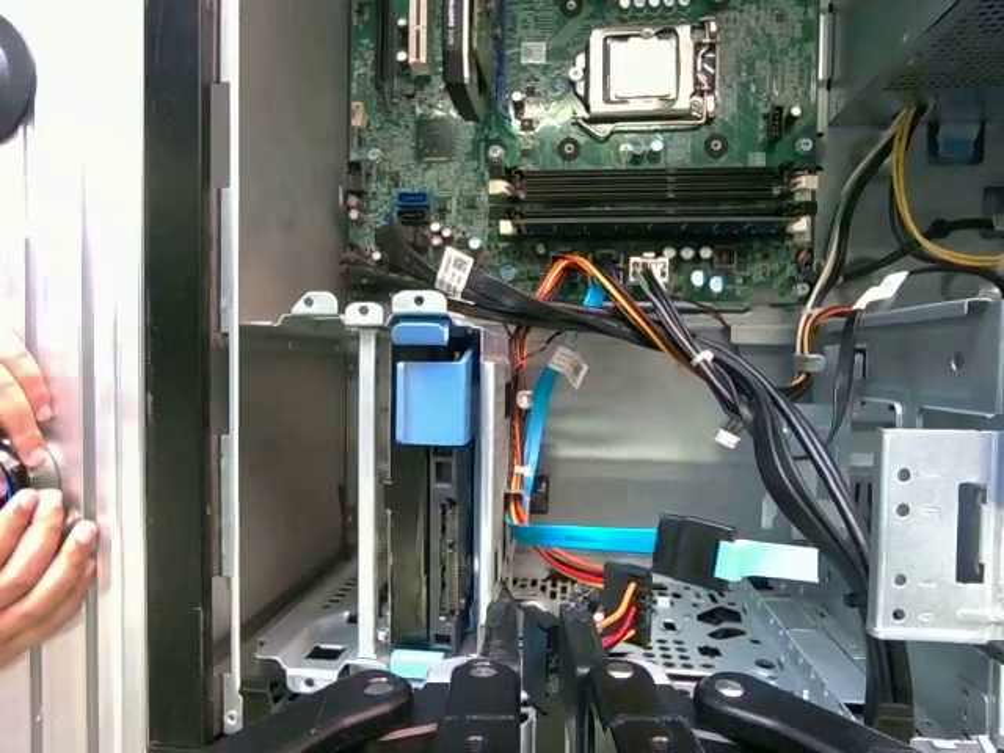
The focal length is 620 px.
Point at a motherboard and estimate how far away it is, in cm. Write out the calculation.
Position in the image: (632, 134)
Edge pixels: (351, 142), (814, 153)
Apparent size = √((814 − 351)² + (153 − 142)²) = 463 px
Real size ≈ 24.0 cm
Distance = focal length × real size ÷ apparent size = 620 × 24.0 ÷ 463 = 32.1 cm
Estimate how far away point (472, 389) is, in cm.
20.4
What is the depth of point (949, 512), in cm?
17.3
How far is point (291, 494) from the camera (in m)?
0.279
